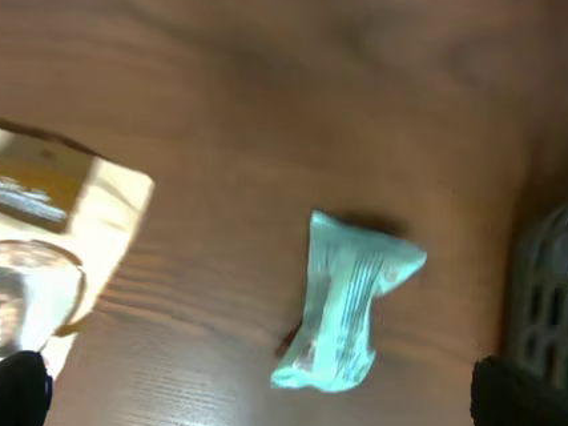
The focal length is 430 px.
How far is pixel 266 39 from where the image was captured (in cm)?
34.9

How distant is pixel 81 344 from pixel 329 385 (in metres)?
0.19

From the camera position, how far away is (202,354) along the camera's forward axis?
12.93 inches

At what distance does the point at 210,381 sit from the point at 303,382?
7.6cm

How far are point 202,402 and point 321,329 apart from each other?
11.7 centimetres

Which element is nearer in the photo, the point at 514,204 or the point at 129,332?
the point at 129,332

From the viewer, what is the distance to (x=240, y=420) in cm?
32.7

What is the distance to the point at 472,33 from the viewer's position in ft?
1.19

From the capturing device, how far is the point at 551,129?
360 mm

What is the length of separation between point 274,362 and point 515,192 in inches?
9.21

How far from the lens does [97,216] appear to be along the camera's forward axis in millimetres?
315

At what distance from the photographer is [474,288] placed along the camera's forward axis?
1.137 ft

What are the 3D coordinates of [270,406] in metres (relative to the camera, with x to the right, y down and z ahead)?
(-0.011, 0.150, 0.329)

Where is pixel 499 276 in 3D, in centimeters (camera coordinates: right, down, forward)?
(16.9, 5.0, 34.9)

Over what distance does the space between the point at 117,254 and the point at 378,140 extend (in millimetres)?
223

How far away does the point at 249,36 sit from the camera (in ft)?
1.14

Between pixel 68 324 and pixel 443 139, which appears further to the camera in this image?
pixel 443 139

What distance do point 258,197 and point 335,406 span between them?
0.17 meters

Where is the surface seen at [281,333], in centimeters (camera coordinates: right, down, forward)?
(-0.3, 9.4, 33.4)

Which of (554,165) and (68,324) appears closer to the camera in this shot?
(68,324)

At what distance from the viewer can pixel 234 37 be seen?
13.68 inches
